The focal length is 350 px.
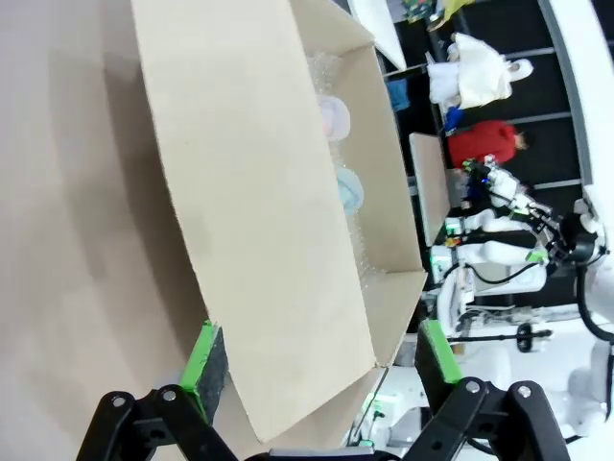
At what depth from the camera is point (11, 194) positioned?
14.2cm

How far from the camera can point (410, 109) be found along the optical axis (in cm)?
388.3

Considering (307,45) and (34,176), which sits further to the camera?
(307,45)

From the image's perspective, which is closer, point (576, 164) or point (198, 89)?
point (198, 89)

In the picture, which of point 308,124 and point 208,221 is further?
point 308,124

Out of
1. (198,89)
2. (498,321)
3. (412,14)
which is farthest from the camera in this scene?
(498,321)

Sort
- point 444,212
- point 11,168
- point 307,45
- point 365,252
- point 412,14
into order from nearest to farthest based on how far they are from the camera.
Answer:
1. point 11,168
2. point 307,45
3. point 365,252
4. point 412,14
5. point 444,212

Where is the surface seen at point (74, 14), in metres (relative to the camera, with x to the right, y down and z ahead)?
(-0.166, -0.157, 0.171)

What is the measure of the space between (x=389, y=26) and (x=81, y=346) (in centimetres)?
142.1

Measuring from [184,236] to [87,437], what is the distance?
136mm

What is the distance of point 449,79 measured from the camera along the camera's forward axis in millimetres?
2611

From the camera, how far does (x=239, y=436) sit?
0.27m

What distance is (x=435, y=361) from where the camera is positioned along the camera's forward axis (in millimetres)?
113

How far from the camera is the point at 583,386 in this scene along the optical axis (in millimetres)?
654

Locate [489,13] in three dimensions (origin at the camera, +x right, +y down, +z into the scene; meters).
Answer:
(2.355, -2.850, 3.389)

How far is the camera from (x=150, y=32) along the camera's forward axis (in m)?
0.18

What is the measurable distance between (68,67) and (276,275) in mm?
204

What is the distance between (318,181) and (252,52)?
107 millimetres

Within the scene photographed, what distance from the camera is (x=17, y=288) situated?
141mm

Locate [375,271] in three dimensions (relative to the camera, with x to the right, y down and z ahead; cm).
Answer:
(10.9, 5.6, 54.1)

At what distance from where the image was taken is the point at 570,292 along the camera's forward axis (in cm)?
386.2

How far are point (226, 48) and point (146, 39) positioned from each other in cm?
5.6

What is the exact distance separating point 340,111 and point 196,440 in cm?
45.3
